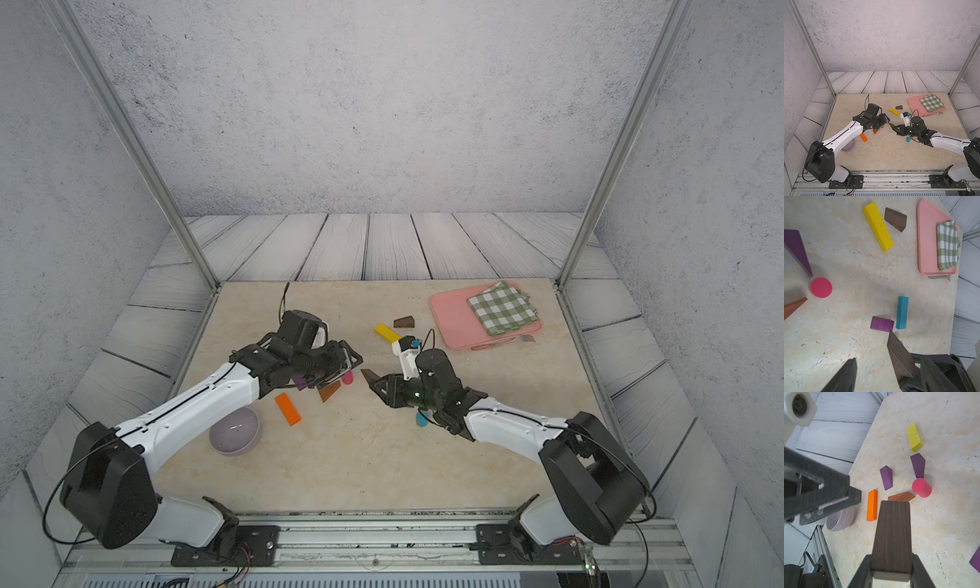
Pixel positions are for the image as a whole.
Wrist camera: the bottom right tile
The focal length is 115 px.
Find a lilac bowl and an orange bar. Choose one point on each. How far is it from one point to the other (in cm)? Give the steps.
Lilac bowl: at (840, 519), depth ≈ 33.6 cm
Orange bar: at (872, 505), depth ≈ 33.6 cm
Offset in the image plane ≈ 10.0 cm
Depth offset = 33.6 - 33.6 = 0.0 cm
Straight-line distance = sqrt(offset in the image plane^2 + depth offset^2) = sqrt(10.0^2 + 0.0^2) = 10.0 cm
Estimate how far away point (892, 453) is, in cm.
38.3
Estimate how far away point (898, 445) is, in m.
0.375
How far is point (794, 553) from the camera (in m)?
0.575
